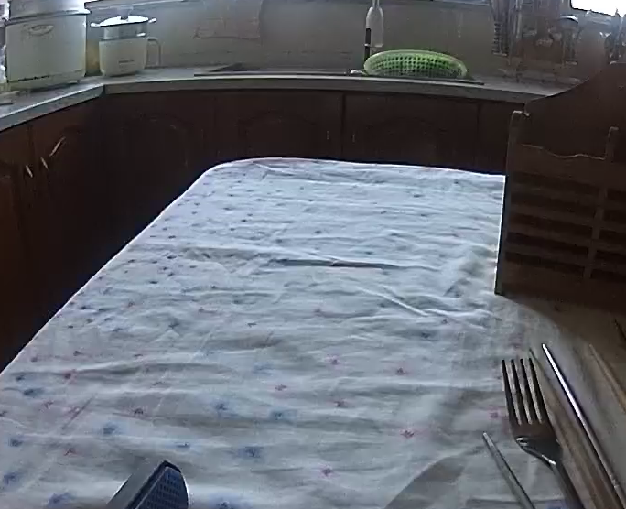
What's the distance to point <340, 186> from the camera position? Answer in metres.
around 0.666 metres
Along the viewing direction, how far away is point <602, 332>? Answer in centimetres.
around 35.1 centimetres
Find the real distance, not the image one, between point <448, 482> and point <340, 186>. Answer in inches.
around 18.5 inches
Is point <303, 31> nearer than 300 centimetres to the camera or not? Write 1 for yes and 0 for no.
1
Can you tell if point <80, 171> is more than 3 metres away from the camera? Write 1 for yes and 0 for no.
0
